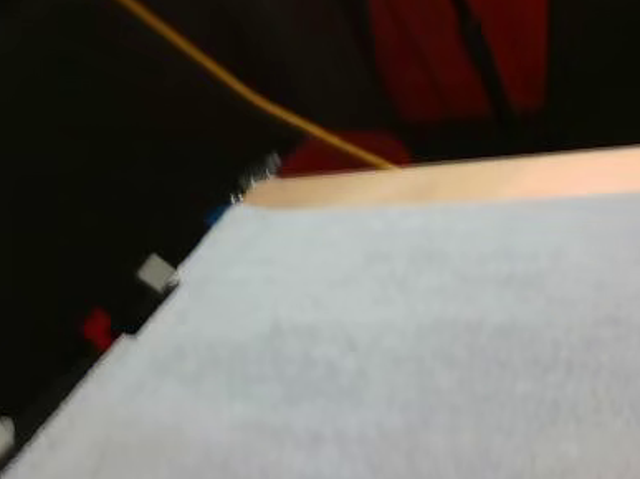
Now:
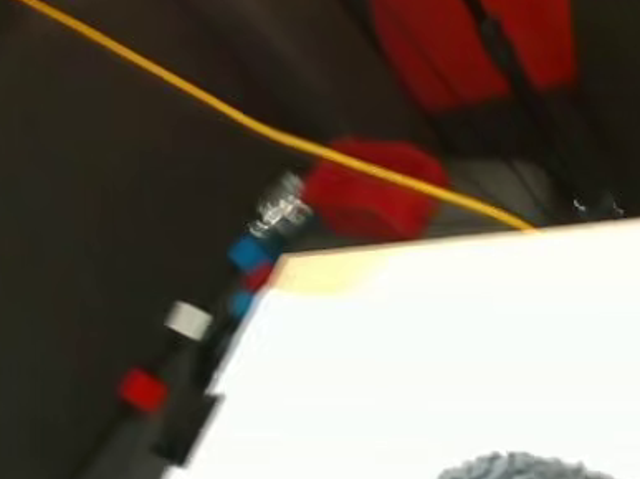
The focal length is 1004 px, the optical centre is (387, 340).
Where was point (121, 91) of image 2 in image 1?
[128, 49]
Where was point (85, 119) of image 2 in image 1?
[91, 67]
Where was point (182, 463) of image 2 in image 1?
[134, 332]
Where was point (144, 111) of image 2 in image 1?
[147, 71]
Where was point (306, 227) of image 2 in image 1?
hidden
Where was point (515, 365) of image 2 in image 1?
[441, 252]
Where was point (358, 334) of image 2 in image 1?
[310, 233]
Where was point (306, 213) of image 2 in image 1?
hidden
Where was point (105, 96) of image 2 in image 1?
[112, 50]
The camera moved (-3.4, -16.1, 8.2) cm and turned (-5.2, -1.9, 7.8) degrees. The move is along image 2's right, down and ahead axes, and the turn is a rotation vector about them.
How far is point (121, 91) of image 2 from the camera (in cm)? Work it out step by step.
Match in image 1: (128, 49)
Lens distortion: small
Without the rotation = (128, 49) rotated by (5.2, 1.9, -7.8) degrees = (112, -12)
Parallax in y = -12 - 91 = -103 px
Pixels from centre = -12 - 340 = -352 px
Depth = (focal length * move down - pixels from centre * move ahead) / parallax = (1004 * (-16.1) - (-352) * 8.2) / (-103) = (-16164.4 - (-2886.4)) / (-103) = -13278 / (-103) = 128.9 cm
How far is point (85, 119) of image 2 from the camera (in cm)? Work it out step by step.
Match in image 1: (91, 67)
Lens distortion: small
Without the rotation = (91, 67) rotated by (5.2, 1.9, -7.8) degrees = (78, 12)
Parallax in y = 12 - 119 = -107 px
Pixels from centre = 12 - 340 = -328 px
Depth = (focal length * move down - pixels from centre * move ahead) / parallax = (1004 * (-16.1) - (-328) * 8.2) / (-107) = (-16164.4 - (-2689.6)) / (-107) = -13474.8 / (-107) = 125.9 cm
